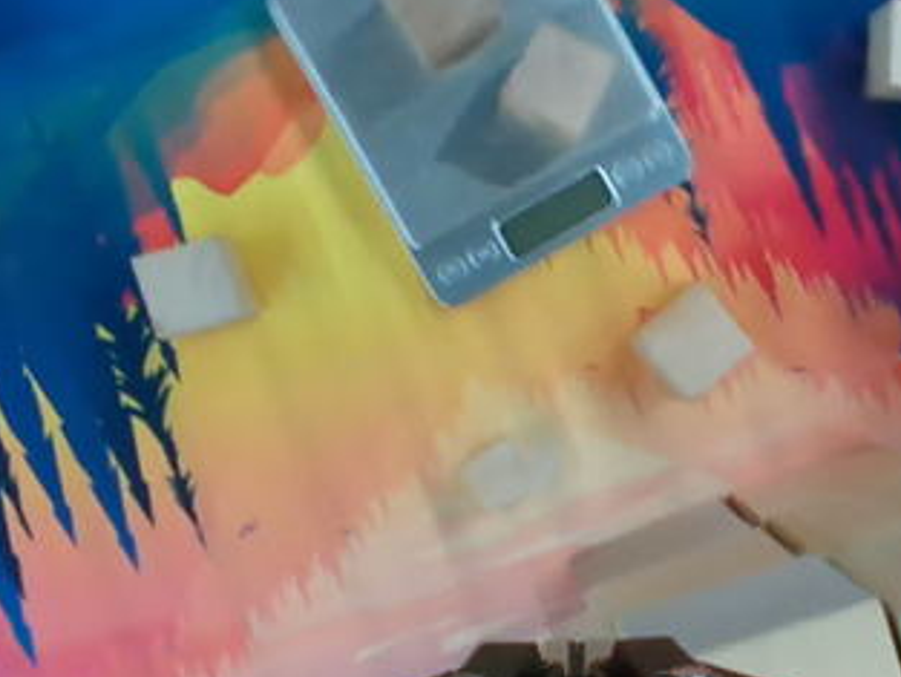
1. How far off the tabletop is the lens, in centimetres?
47.5
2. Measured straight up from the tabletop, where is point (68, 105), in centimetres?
0.0
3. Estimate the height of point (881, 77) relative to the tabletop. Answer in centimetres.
1.8
